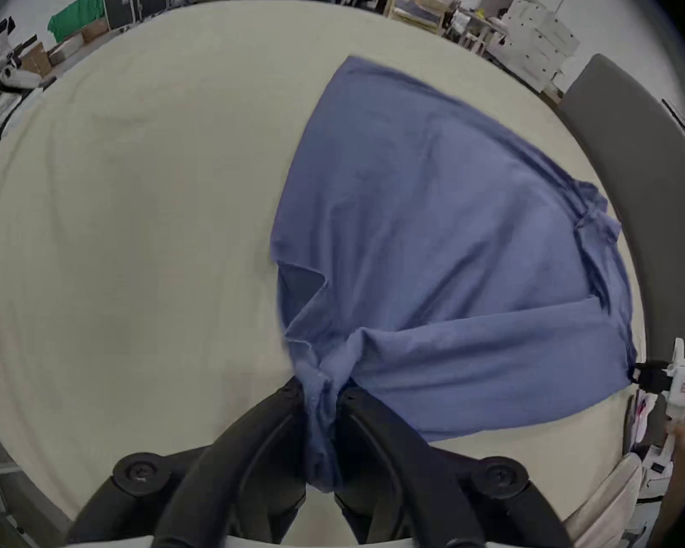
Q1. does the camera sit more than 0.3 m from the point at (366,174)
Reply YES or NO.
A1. NO

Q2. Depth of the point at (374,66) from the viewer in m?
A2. about 0.190 m

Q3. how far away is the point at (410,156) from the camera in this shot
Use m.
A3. about 0.184 m

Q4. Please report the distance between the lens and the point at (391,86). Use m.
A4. about 0.191 m

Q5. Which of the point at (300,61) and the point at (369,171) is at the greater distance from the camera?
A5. the point at (300,61)

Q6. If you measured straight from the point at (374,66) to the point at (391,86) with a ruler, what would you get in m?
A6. about 0.033 m

